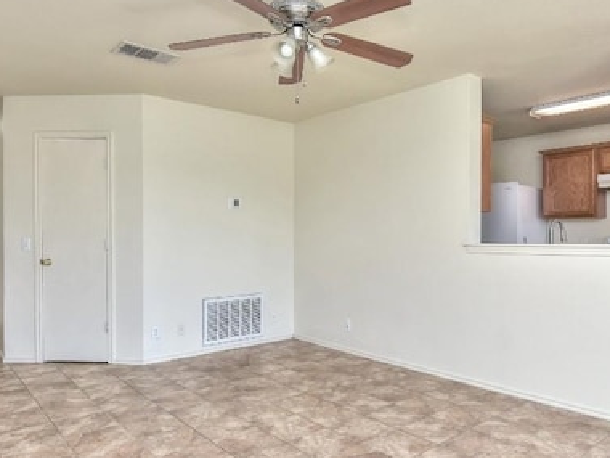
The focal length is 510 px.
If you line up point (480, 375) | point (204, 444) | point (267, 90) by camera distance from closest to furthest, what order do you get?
point (204, 444), point (480, 375), point (267, 90)

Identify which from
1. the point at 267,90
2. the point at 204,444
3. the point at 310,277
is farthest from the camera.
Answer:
the point at 310,277

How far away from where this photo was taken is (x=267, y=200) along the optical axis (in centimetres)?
554

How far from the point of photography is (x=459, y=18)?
2914 mm

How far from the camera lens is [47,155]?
16.0ft

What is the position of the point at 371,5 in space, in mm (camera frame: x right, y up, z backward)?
(278, 912, -2106)

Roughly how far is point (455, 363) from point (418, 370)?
1.25ft

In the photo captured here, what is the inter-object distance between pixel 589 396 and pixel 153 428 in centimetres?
276

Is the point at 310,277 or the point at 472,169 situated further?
the point at 310,277

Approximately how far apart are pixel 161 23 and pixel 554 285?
3.01 meters

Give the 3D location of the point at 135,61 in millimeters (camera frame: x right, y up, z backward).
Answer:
(-1201, 1196, -3841)

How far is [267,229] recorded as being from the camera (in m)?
5.53

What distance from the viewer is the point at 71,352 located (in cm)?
481

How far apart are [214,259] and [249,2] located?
3.35 m

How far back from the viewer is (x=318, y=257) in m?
5.38

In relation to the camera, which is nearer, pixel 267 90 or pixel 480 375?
pixel 480 375

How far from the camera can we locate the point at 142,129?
15.5 ft

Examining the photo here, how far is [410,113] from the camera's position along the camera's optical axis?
440 centimetres

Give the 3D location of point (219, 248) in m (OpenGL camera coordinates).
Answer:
(-0.84, -0.20, -5.19)

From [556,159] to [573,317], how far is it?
2.92 meters

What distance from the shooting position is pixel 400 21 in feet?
9.69

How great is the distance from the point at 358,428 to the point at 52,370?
114 inches

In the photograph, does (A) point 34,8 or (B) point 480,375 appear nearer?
(A) point 34,8
